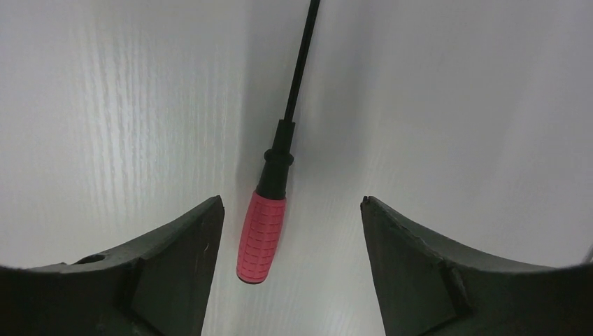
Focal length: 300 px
* **camera depth of the screwdriver near (262, 231):** 17 centimeters
* **range the spot at (260, 155) to the screwdriver near (262, 231):** 4 centimeters
* **depth to the spot at (415, 71):** 17 centimeters
* **camera range to the spot at (305, 113):** 17 centimeters
* **the spot at (490, 141) depth value:** 19 centimeters
* **the spot at (394, 178) depth from viewpoint:** 19 centimeters
